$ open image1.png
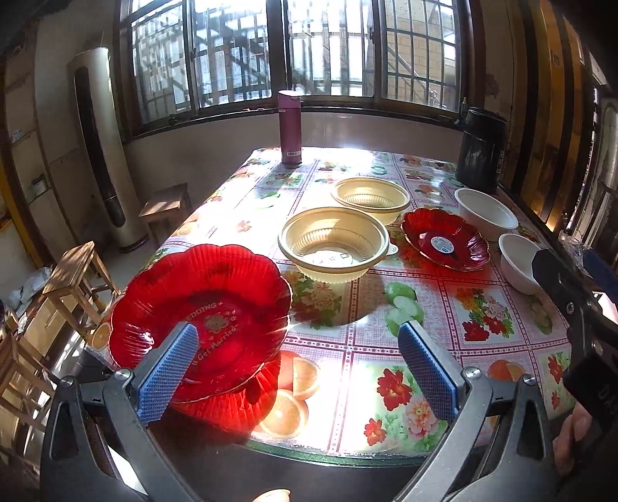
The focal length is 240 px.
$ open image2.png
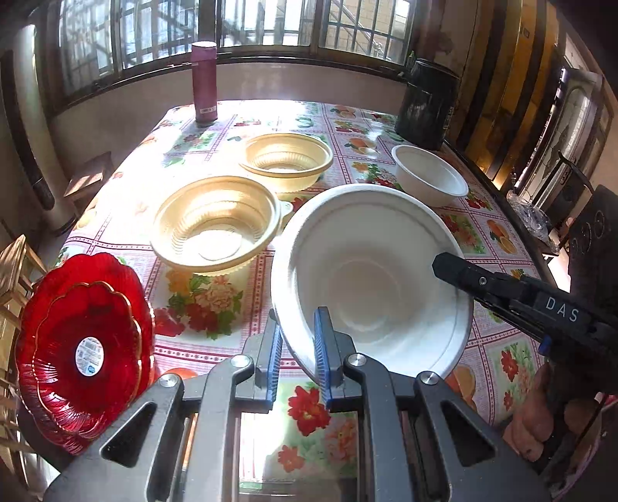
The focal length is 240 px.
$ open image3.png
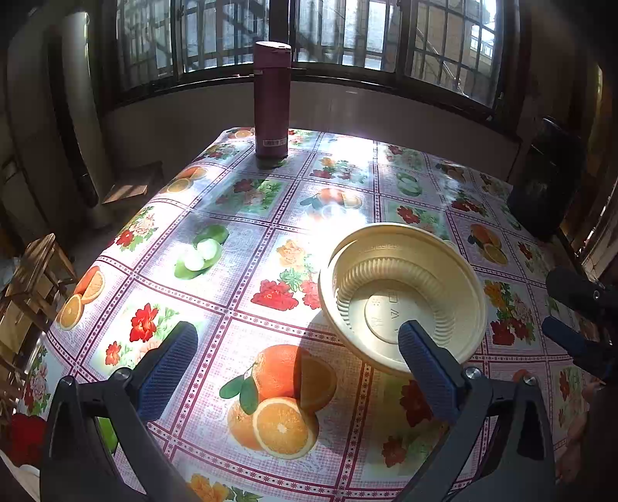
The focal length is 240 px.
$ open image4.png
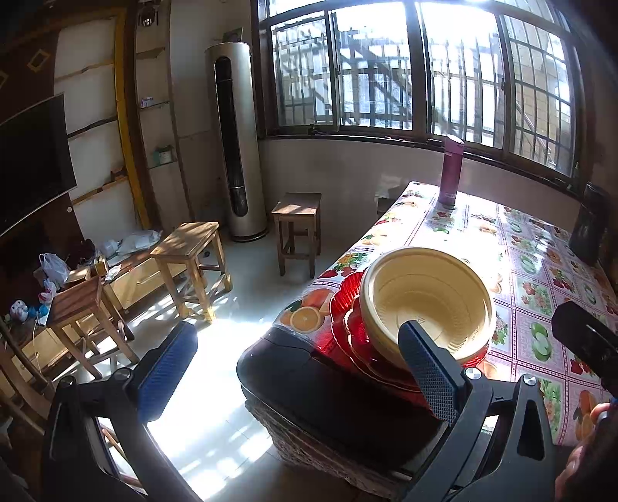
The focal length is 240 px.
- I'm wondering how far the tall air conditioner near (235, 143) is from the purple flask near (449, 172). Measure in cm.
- approx 148.8 centimetres
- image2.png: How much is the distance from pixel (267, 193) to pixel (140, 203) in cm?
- My estimate is 20.7 centimetres.
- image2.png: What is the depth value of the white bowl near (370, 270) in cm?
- Depth: 16.3 centimetres.
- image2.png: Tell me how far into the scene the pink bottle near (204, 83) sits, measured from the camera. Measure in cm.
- Somewhere near 43.2 centimetres.
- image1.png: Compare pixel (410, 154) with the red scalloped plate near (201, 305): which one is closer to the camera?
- The red scalloped plate near (201, 305), I think.
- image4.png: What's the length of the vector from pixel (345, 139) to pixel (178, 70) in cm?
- Roughly 136.6 centimetres in a straight line.
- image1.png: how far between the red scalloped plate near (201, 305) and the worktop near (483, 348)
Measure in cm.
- 33.5 centimetres or so.
